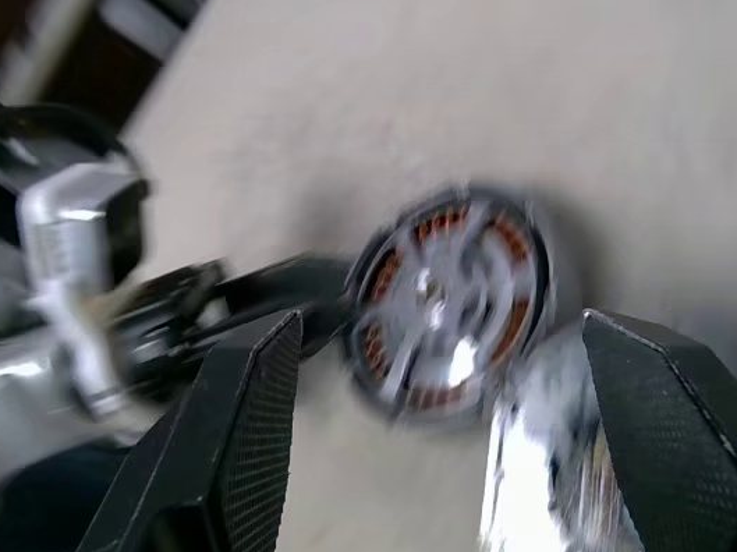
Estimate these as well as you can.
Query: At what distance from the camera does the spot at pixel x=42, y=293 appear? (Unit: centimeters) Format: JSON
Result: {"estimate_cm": 21.0}
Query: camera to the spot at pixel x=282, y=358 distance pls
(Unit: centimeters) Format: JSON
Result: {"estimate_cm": 8.7}
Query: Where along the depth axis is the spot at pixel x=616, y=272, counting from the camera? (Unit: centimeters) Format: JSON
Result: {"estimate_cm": 15.8}
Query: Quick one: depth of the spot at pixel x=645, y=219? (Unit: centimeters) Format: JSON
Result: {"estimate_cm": 15.8}
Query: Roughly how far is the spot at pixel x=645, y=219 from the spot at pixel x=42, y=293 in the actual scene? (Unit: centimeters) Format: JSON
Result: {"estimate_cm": 21.3}
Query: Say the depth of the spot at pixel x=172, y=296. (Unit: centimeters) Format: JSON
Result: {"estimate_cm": 22.4}
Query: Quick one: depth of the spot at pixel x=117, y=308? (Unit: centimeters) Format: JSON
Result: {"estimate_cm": 22.4}
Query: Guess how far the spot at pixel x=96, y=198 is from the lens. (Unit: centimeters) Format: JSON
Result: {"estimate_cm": 20.6}
